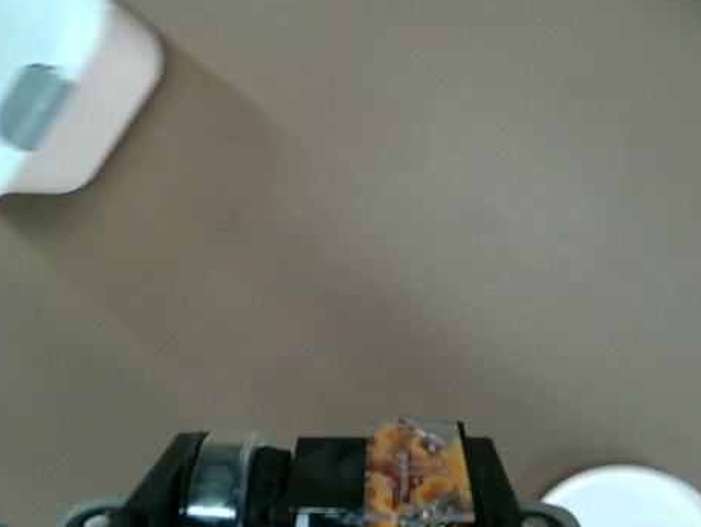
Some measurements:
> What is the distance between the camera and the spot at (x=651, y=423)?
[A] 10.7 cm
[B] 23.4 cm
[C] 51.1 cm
C
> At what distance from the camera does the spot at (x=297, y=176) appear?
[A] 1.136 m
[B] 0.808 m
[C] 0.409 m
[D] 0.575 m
D
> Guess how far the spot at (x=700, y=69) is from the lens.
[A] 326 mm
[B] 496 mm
B
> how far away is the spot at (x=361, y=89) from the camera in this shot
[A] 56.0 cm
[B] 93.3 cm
A
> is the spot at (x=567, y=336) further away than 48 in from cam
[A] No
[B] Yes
A
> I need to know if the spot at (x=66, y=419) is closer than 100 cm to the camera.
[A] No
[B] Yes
B
